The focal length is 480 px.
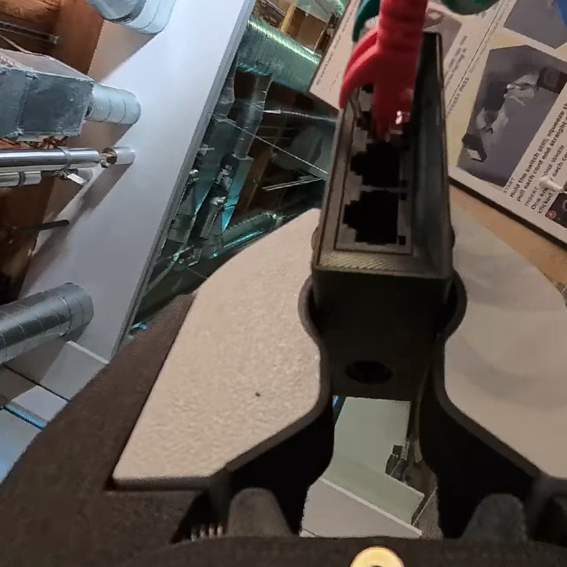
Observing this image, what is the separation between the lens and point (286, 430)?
7.2cm

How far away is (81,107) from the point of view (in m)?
2.616

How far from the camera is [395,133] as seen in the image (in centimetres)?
9.4

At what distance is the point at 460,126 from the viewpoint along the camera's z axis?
42.8cm

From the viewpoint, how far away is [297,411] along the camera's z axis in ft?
0.243

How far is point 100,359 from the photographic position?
3560 mm

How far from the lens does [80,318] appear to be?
3.543 meters
